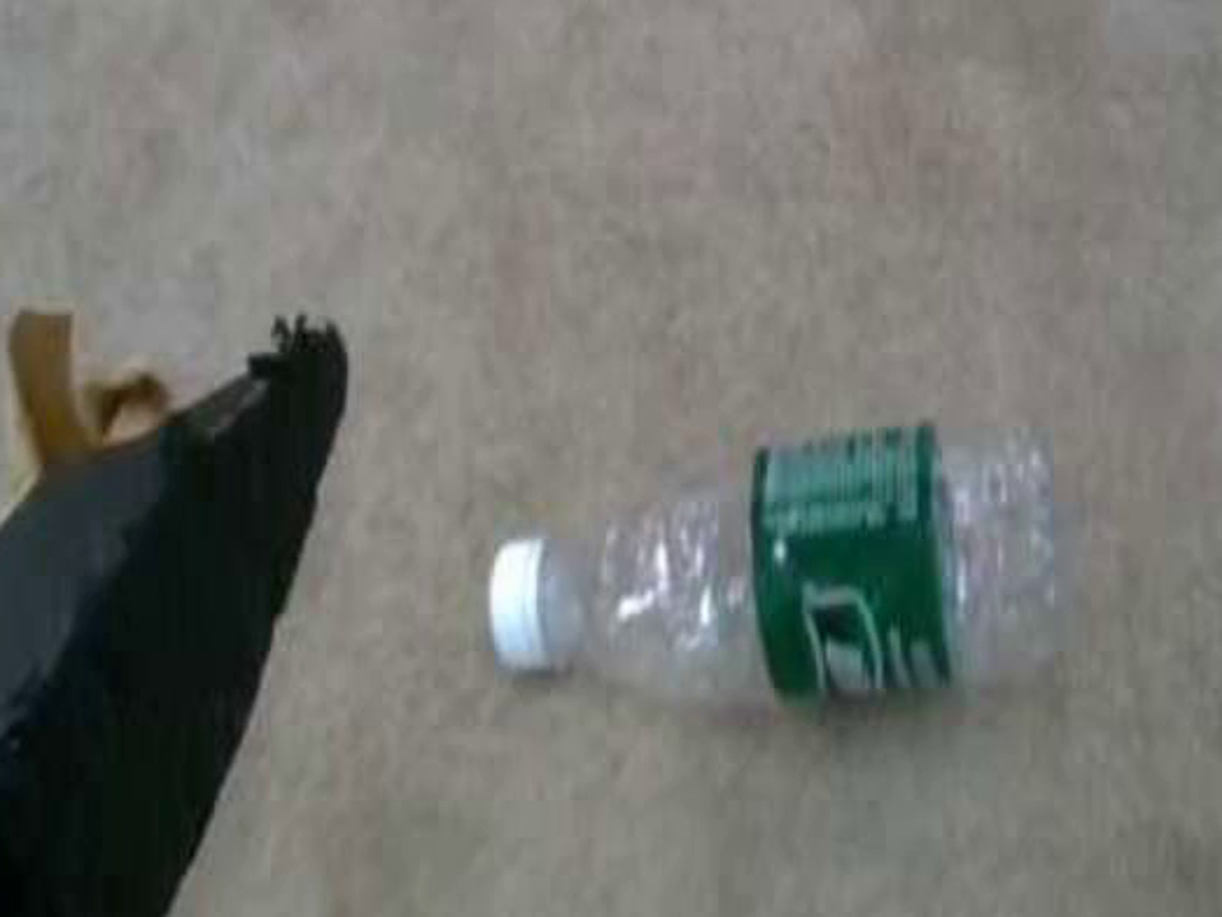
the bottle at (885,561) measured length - 0.177 m
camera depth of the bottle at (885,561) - 0.316 m
